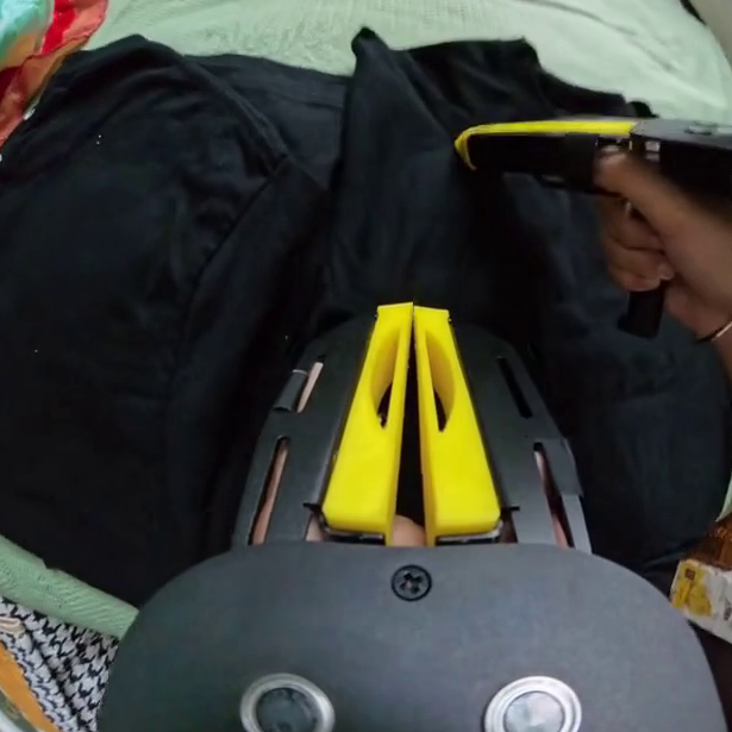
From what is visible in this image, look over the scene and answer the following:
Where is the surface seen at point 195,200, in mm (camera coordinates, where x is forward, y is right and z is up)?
(140, -86, 77)

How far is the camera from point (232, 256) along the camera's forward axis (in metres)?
0.14

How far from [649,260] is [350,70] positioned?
0.709 ft

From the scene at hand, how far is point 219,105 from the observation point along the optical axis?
141 mm

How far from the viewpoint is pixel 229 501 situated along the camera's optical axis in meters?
0.16

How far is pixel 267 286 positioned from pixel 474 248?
112mm

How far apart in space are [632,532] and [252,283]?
33.9cm

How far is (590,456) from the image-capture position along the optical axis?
0.20 metres

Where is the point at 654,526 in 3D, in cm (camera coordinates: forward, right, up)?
(21.3, 25.4, -15.9)

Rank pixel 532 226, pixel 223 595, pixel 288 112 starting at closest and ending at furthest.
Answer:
1. pixel 223 595
2. pixel 288 112
3. pixel 532 226

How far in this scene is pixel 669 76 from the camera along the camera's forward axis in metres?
0.22

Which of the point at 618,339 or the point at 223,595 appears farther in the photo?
the point at 618,339

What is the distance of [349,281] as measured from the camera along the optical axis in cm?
15.3

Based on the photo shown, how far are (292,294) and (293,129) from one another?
3.36 inches

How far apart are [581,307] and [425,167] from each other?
5.56 inches

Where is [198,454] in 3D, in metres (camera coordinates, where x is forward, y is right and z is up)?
(0.153, -0.083, -0.044)

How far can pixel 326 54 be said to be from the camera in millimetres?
167

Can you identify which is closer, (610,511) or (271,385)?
(271,385)

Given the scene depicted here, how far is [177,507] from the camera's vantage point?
15.8 centimetres

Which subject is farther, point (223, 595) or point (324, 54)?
point (324, 54)

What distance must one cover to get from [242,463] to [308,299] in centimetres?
8.8

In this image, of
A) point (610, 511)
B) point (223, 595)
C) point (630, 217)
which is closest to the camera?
point (223, 595)

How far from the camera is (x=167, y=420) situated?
0.491ft
